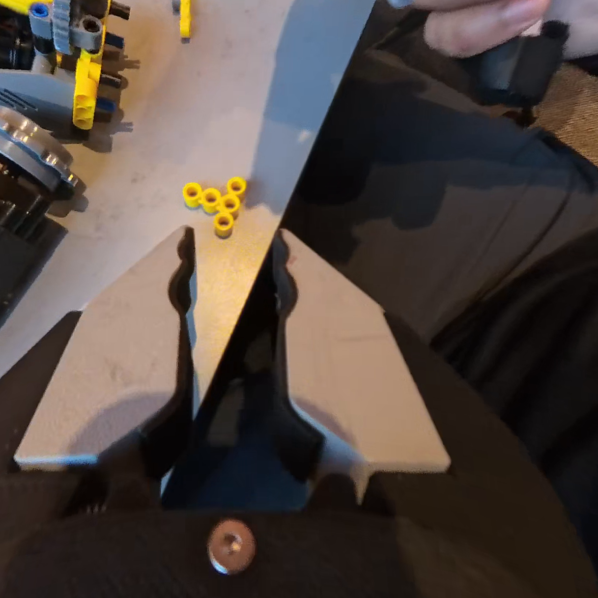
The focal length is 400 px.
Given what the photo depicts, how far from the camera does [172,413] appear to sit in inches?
2.75

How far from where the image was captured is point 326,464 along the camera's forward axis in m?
0.072

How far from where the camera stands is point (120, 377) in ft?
0.242

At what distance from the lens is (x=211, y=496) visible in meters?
0.158

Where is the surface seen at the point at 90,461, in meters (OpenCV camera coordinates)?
(-0.034, 0.026, 0.061)

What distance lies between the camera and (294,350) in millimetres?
85

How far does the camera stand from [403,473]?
0.068 metres

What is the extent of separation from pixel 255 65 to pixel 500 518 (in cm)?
18.5

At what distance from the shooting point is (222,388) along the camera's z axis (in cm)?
16.0

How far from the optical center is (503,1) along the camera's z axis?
0.148 m

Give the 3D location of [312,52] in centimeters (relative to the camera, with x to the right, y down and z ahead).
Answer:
(0.5, -11.6, 18.1)

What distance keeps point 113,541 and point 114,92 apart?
0.176 m

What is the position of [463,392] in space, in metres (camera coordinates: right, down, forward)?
(0.029, 0.017, 0.082)

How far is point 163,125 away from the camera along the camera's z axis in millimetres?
162
